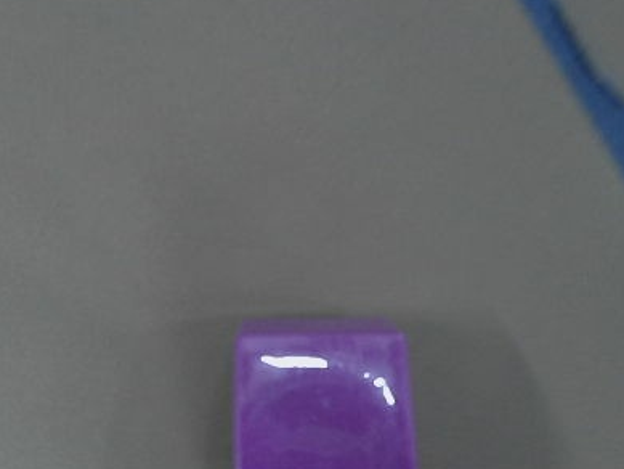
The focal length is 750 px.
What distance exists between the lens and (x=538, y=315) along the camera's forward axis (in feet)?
0.578

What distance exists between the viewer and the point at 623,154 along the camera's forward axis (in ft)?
0.585

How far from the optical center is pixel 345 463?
0.417ft

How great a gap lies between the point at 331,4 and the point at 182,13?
0.108 feet

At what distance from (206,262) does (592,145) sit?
0.093 m

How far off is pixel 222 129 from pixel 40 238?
0.153ft

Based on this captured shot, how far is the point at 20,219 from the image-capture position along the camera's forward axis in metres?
0.161

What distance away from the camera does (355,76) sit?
170 mm

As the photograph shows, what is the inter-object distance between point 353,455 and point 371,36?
0.304ft

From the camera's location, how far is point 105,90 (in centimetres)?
16.3

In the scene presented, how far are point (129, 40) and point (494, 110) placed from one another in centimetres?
8.3

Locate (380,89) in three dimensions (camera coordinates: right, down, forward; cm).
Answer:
(1.5, -3.2, 17.1)

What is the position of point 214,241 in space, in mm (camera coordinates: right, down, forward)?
(-22, 2, 167)

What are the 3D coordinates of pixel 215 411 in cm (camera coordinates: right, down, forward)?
(-2.2, 4.0, 16.8)

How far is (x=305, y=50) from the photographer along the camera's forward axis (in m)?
0.168

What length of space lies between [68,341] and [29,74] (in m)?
0.059

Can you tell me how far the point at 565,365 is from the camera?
0.177 meters

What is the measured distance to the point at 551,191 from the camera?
0.176 metres
